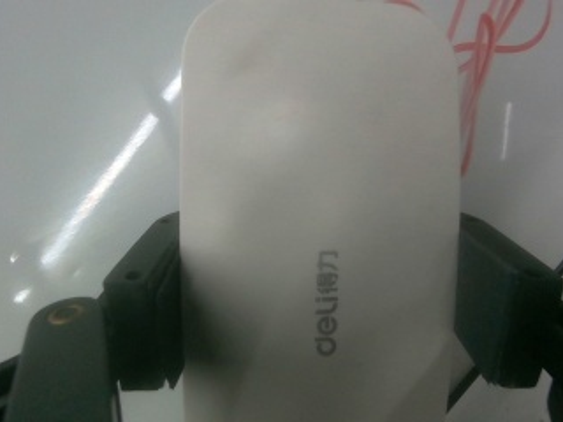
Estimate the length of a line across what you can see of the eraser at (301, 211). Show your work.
Real span ≈ 5.8 cm
Opposite edges: (180, 211), (458, 211)
Apparent span = 458 - 180 = 278 px
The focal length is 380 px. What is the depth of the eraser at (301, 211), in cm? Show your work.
Depth = focal length × real span / apparent span = 380 × 5.8 / 278 = 7.9 cm
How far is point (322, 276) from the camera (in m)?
0.078
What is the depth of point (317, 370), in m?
0.078
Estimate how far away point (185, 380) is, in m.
0.082
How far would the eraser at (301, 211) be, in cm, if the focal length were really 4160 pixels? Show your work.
Depth = focal length × real span / apparent span = 4160 × 5.8 / 278 = 86.8 cm
